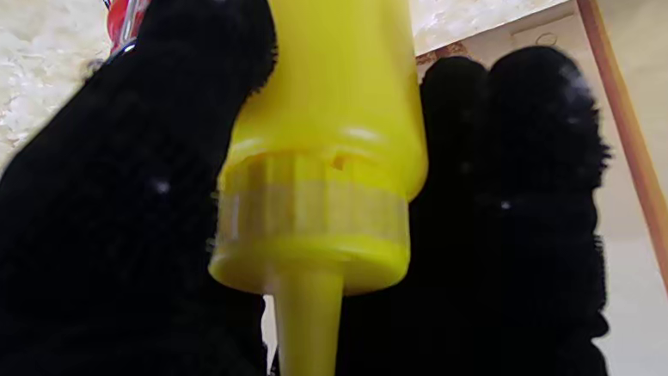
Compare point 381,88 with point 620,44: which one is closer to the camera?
point 381,88

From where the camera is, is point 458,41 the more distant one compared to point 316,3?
yes

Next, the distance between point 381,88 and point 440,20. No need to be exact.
10 inches

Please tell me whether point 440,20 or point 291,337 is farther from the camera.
point 440,20

